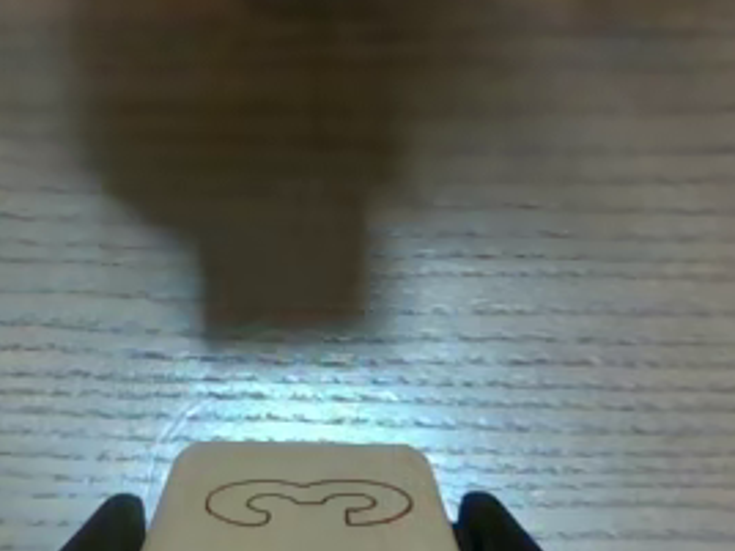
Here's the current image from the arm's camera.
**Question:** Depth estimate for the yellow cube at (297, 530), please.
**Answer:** Roughly 8.1 cm.

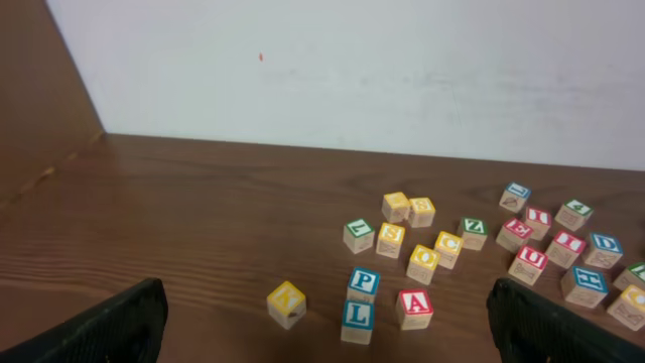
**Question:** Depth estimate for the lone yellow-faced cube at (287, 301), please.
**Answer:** Roughly 34.0 cm.

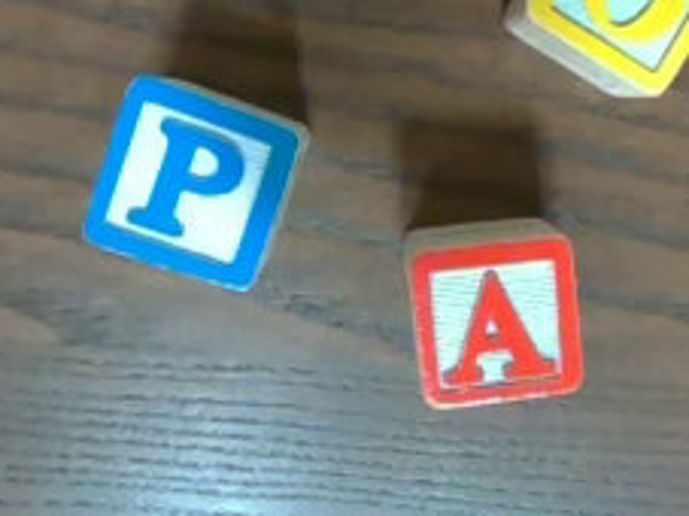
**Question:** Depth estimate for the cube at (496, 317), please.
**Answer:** Roughly 17.6 cm.

